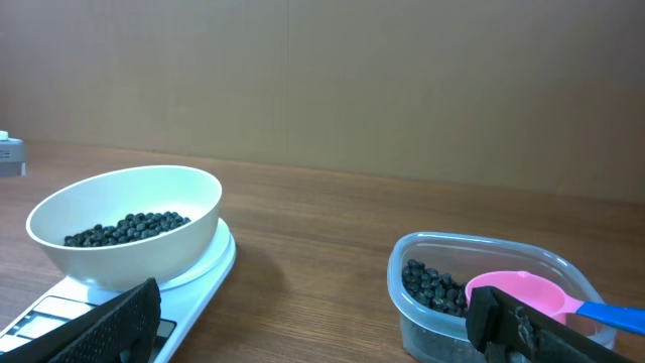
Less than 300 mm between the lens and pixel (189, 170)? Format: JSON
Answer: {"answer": false}
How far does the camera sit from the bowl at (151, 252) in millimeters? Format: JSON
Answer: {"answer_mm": 265}
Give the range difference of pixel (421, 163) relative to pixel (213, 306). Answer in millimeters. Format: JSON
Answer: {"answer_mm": 274}
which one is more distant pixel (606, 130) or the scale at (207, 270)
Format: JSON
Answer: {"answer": "pixel (606, 130)"}
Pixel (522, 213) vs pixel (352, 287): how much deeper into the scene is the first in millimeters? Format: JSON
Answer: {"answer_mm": 149}
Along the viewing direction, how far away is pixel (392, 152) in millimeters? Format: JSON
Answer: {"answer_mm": 610}
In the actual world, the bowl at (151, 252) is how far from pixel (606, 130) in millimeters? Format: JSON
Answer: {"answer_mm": 660}
